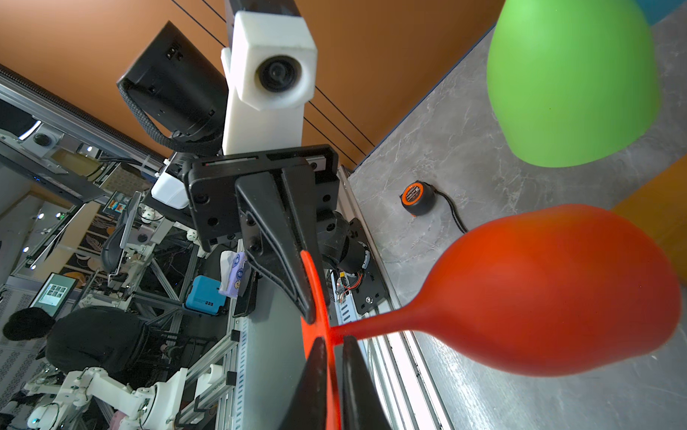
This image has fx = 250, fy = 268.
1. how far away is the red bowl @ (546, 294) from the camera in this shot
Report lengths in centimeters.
About 10.9 cm.
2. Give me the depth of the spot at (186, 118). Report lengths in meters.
About 0.183 m.
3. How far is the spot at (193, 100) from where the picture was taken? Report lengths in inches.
About 7.0 in.
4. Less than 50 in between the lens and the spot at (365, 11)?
Yes.
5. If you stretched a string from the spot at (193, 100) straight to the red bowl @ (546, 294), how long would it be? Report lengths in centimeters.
About 23.4 cm.
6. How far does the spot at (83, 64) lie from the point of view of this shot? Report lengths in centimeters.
About 47.0 cm.
